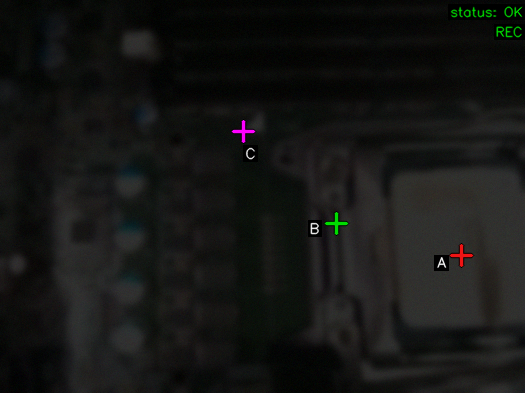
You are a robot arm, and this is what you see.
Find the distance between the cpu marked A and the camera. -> 17.3 centimetres
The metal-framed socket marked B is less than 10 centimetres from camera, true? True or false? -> false
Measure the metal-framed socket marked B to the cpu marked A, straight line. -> 3.6 centimetres
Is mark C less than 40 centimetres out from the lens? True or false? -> true
